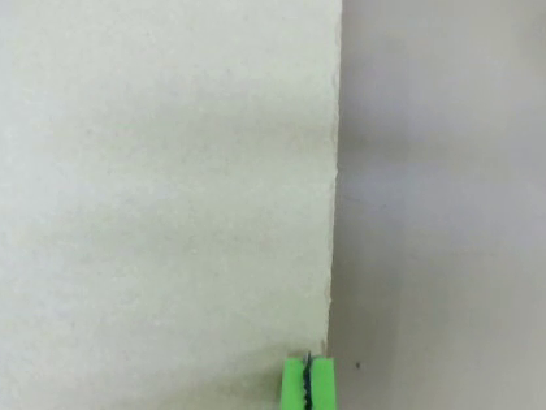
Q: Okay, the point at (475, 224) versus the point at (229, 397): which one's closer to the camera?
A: the point at (229, 397)
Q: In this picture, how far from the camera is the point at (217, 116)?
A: 12.4 cm
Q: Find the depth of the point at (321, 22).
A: 12.6 cm
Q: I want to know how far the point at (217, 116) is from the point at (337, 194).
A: 9.5 cm
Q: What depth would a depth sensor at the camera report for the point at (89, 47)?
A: 11.7 cm
